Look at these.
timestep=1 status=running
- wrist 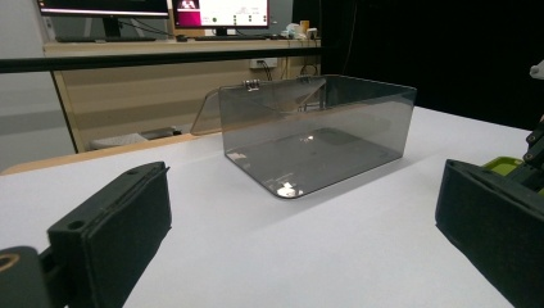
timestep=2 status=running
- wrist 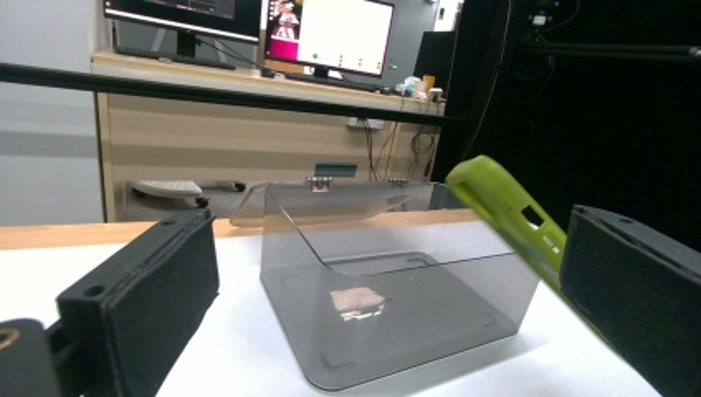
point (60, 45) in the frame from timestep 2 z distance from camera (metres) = 1.0
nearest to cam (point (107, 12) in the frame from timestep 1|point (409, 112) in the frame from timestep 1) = point (409, 112) in the frame from timestep 1
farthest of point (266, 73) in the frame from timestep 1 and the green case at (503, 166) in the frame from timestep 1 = point (266, 73) in the frame from timestep 1
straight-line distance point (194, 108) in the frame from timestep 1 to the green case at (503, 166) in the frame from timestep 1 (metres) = 1.4
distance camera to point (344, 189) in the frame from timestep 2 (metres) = 0.4
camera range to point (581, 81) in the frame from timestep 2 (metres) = 1.3
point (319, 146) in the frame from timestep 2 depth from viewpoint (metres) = 1.6
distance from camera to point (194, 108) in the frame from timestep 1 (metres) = 1.5
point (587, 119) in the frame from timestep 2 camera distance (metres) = 1.3
